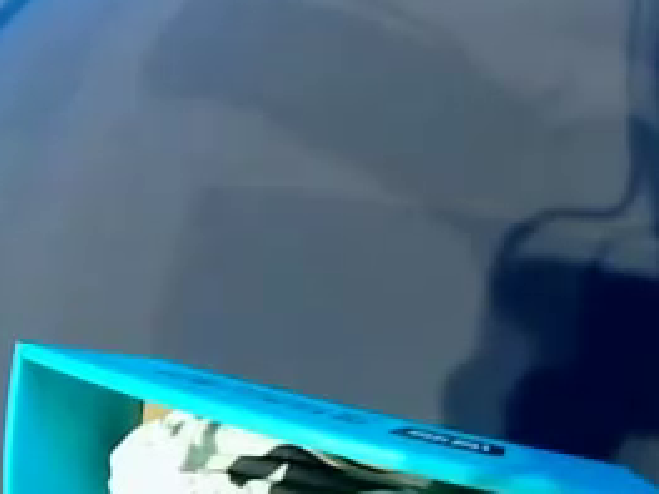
- camera range to the surface at column 635, row 387: 11.1 inches
- nearest to cam (the surface at column 239, row 141|the surface at column 582, row 219): the surface at column 582, row 219
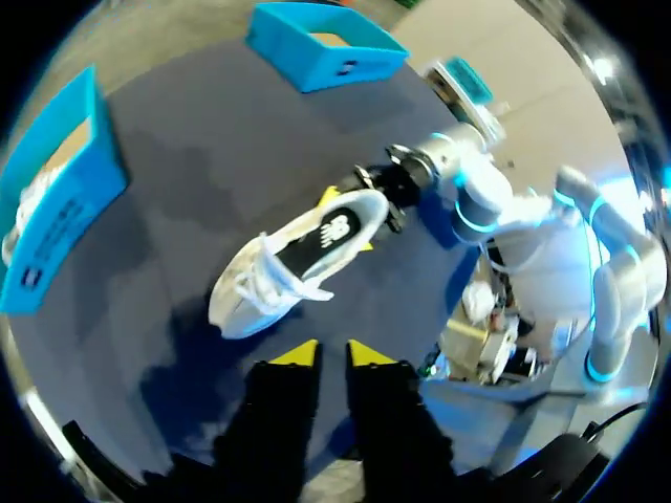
- camera range to the surface at column 223, row 170: 12.5 inches
- nearest to cam (the surface at column 343, row 153|the surface at column 192, row 348): the surface at column 192, row 348
